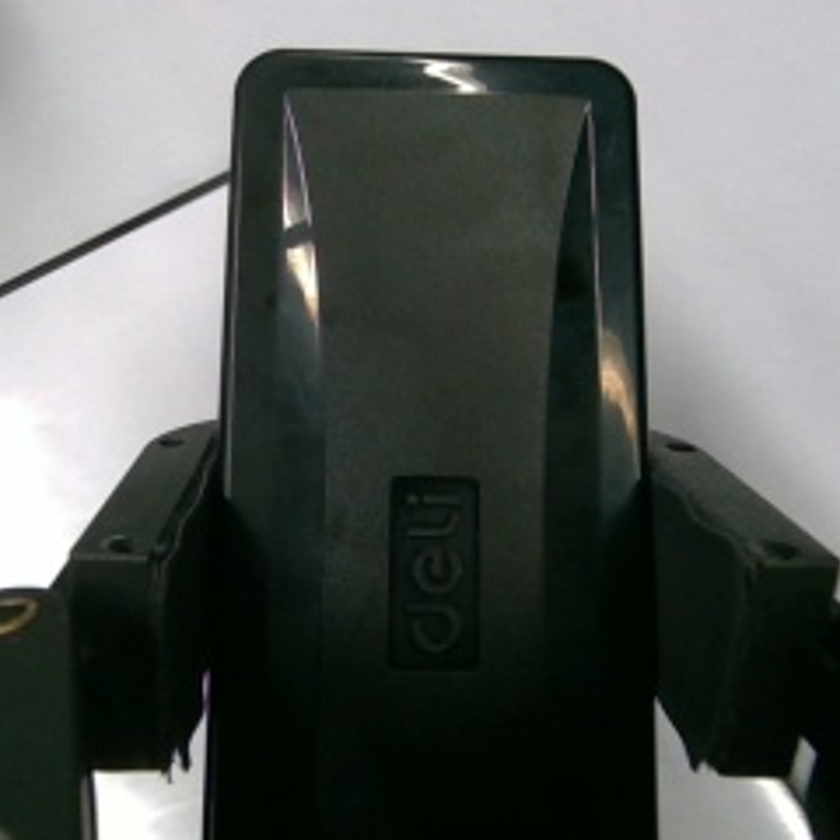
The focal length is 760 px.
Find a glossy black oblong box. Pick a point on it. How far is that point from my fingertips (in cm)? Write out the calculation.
Where the fingertips would meet: at (398, 464), depth ≈ 11.2 cm
Glossy black oblong box: at (435, 666), depth ≈ 7.2 cm
Forward = object depth - fingertip depth = 7.2 - 11.2 = -4.0 cm
Right of the fingertips ≈ 0.0 cm
Down from the fingertips ≈ 1.7 cm
Distance = sqrt(forward^2 + right^2 + down^2) = sqrt((-4.0)^2 + 0.0^2 + 1.7^2) = 4.3 cm
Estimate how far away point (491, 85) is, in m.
0.080
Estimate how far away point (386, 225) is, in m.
0.079
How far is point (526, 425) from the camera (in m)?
0.076
